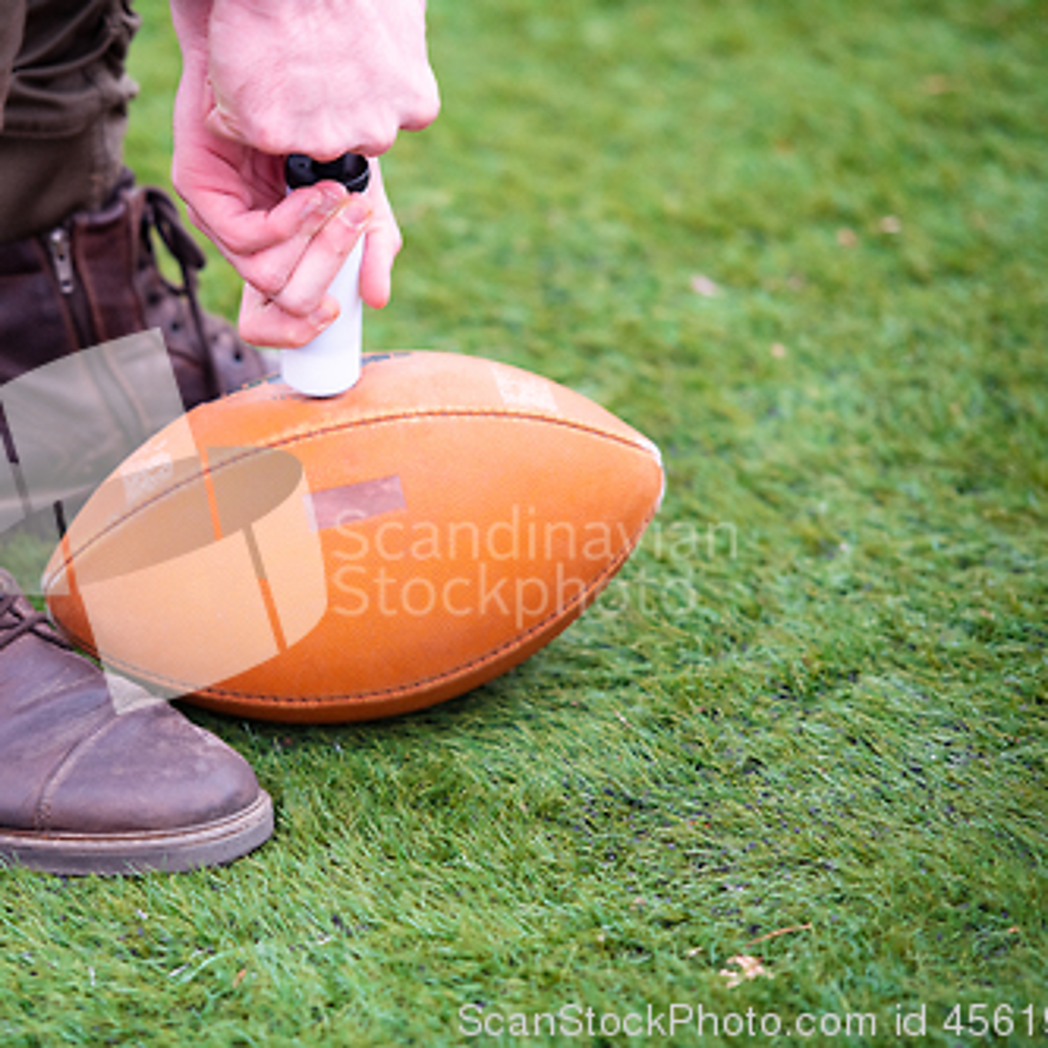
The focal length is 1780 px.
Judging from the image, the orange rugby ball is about 28.3 cm long.
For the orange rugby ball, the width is 14.3 cm.
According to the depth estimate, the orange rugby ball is 78.9 cm from the camera.
